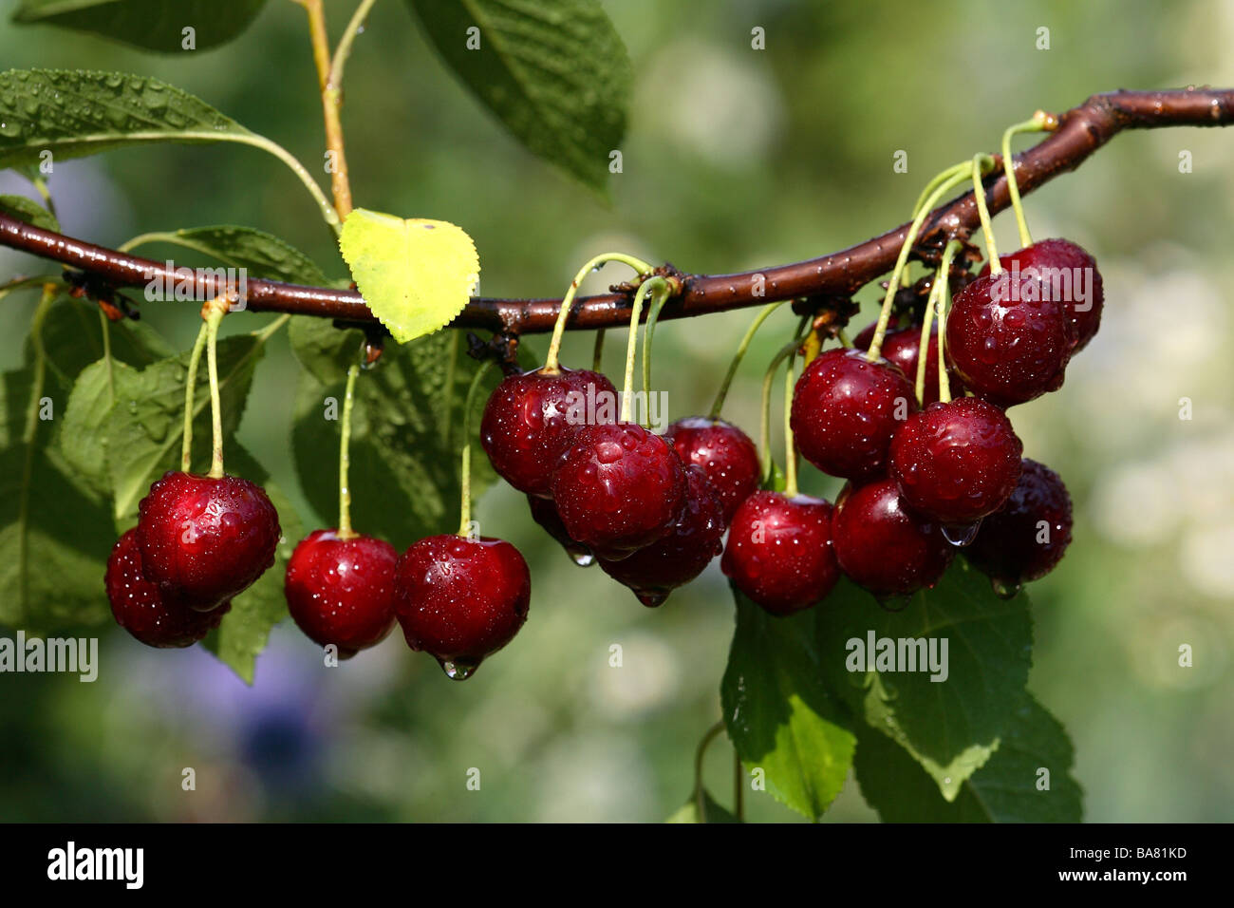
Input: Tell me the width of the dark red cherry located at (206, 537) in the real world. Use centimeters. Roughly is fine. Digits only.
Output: 2
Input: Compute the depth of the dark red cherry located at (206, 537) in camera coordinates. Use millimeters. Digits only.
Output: 255
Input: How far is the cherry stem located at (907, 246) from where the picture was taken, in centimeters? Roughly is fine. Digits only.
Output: 27
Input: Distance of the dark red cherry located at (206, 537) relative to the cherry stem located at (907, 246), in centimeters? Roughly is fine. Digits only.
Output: 11
